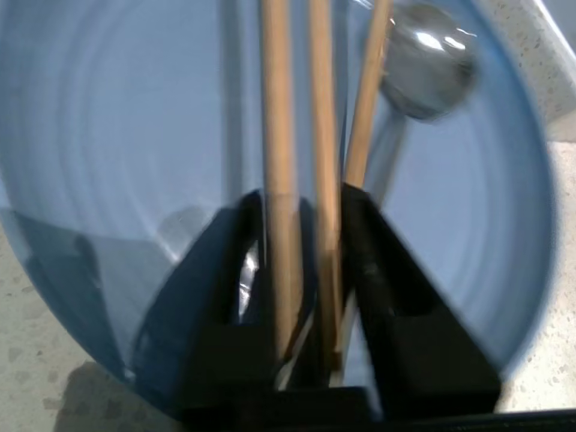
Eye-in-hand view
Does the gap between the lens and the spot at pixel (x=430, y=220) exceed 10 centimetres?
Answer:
yes
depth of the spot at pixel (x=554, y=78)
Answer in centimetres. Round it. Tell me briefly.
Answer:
Close to 25 centimetres.
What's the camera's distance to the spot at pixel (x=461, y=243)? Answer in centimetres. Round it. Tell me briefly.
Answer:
Approximately 17 centimetres.
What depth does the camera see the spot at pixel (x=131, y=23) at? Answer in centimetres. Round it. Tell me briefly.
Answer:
14 centimetres, roughly.
